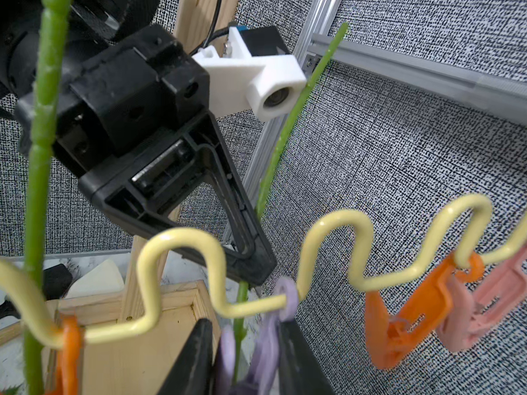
Q1. Which way is the lilac clip at <268, 350> from the fingertips, left or right, and how far?
A1. Right 0.8 centimetres

